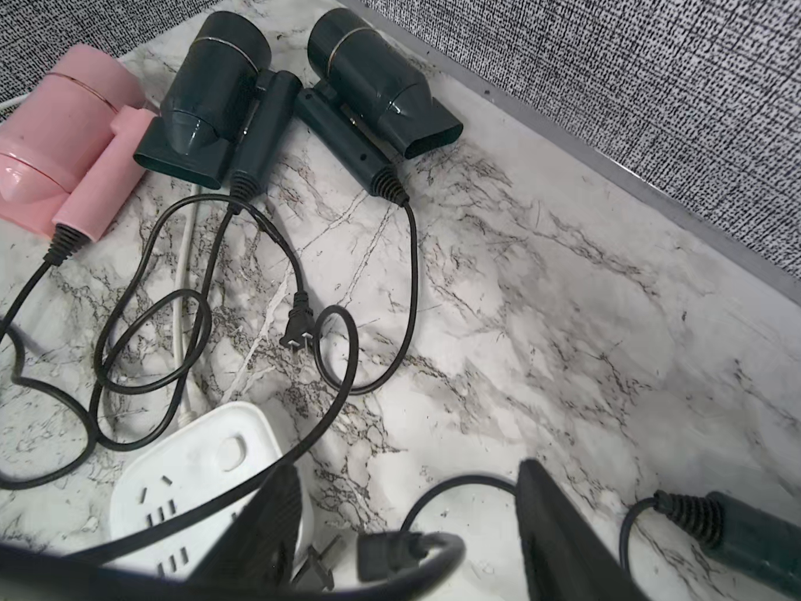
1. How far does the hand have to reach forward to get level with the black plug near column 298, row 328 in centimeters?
About 18 cm, forward only.
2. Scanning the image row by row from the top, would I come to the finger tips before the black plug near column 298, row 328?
No.
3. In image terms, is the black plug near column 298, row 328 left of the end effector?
Yes
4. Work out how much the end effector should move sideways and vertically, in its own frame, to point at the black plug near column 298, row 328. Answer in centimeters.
Shift 9 cm left and 8 cm down.
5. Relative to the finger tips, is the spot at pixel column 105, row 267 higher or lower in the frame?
The spot at pixel column 105, row 267 is higher in the frame.
